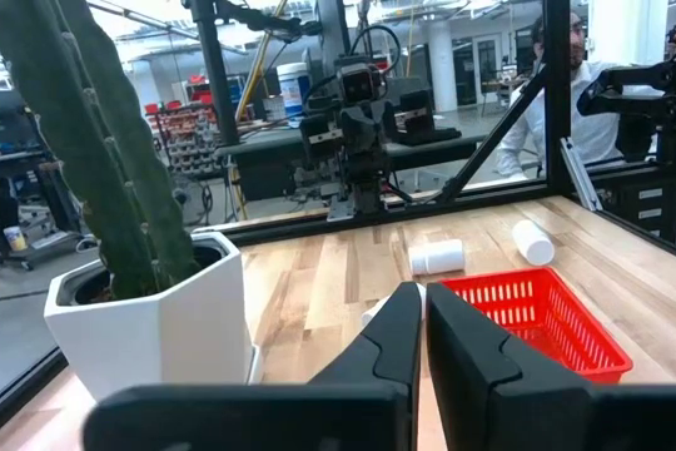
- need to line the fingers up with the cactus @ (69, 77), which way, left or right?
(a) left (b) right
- a
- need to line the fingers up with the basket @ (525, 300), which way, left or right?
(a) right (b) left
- a
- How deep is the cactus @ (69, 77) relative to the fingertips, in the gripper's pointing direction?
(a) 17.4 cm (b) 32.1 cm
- a
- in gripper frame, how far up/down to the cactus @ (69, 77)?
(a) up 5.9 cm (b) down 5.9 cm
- a
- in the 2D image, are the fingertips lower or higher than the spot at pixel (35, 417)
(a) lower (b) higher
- b
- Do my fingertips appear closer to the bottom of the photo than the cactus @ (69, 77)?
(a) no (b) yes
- b
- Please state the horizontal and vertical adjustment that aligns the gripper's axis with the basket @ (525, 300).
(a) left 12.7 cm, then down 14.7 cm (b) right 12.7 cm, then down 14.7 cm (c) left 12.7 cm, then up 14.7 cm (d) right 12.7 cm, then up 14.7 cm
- b
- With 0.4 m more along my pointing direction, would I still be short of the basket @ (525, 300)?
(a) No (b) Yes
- a
